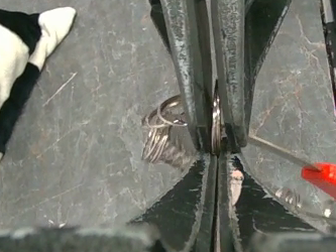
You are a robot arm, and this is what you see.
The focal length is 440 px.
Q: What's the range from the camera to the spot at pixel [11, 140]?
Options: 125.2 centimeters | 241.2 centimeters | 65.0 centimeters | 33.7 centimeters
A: 65.0 centimeters
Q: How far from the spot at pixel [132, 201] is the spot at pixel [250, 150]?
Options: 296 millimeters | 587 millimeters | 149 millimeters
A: 149 millimeters
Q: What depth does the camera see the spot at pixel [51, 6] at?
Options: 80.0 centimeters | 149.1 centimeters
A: 80.0 centimeters
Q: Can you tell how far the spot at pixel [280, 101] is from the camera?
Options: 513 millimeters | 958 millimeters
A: 513 millimeters
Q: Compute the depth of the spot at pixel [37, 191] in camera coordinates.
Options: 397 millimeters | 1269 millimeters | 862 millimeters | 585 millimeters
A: 585 millimeters
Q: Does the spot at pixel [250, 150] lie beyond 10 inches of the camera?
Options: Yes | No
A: Yes
